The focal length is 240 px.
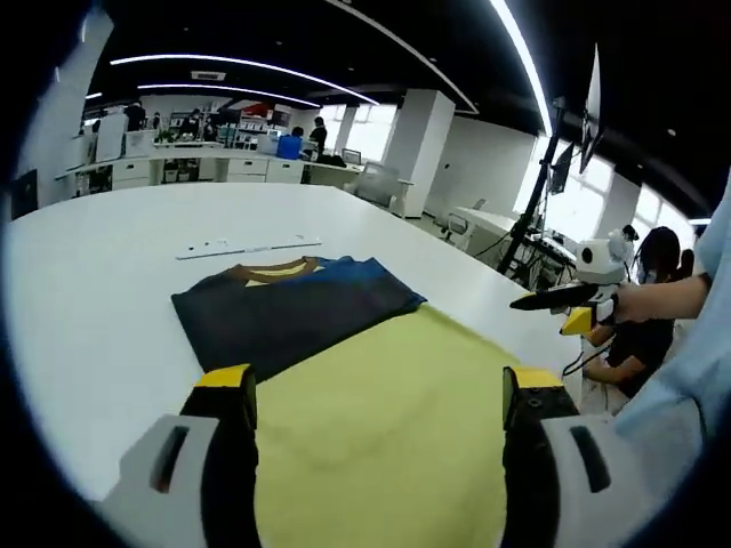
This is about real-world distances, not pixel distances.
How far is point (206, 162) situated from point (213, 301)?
4.648 meters

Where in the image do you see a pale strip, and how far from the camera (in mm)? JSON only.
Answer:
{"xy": [246, 247], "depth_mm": 377}

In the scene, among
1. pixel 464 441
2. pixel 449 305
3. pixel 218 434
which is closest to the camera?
pixel 218 434

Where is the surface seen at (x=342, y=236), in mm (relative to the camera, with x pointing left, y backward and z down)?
(81, -548, -72)

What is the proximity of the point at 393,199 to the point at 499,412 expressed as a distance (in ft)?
8.872

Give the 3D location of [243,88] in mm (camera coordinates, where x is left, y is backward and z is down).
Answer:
(3290, -3993, -4425)

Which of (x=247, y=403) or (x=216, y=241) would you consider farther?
(x=216, y=241)

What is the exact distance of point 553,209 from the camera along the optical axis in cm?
338.1

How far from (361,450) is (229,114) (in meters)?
6.198

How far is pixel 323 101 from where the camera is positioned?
547.7 cm

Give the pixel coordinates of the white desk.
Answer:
(103,297)

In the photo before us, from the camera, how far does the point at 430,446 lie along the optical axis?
0.160 meters

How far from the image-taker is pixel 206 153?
1.693 meters

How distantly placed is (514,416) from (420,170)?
450.4cm

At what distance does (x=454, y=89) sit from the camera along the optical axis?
3181 millimetres

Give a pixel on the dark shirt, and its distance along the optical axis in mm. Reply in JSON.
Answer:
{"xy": [291, 306], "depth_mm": 275}

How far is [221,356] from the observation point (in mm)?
176

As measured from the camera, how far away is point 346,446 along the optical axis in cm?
14.7

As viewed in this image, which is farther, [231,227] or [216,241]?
[231,227]

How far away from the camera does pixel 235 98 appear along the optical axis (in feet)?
13.757
